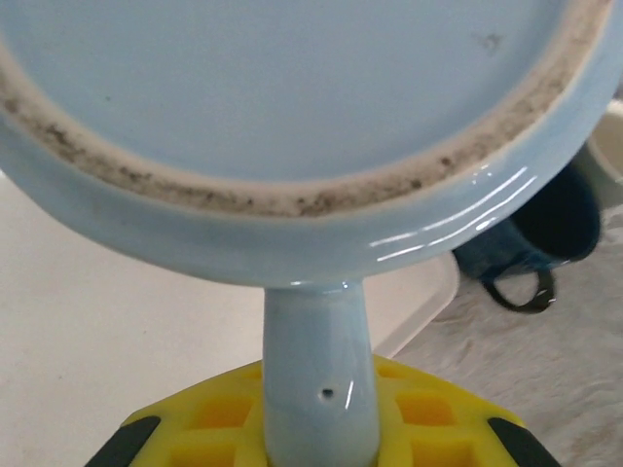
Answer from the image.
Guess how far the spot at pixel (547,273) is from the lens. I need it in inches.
10.2 inches

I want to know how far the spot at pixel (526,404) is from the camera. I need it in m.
0.308 meters

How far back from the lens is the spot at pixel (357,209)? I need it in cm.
4.7 centimeters

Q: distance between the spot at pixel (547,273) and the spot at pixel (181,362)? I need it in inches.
10.0 inches

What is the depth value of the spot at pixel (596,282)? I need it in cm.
36.9 centimeters

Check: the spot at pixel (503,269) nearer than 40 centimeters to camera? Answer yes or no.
yes

